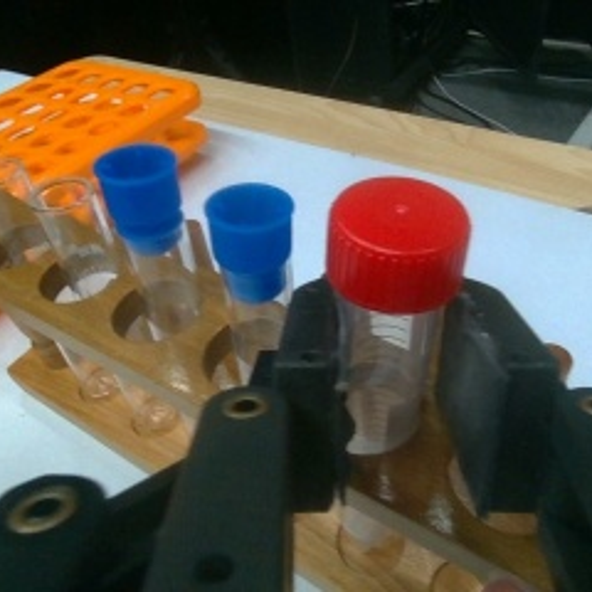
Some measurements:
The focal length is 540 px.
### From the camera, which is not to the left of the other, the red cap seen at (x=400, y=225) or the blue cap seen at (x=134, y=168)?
The red cap.

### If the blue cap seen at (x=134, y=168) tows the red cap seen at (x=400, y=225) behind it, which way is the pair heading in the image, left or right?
Left.

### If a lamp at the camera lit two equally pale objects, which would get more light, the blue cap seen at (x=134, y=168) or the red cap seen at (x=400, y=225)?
The red cap.

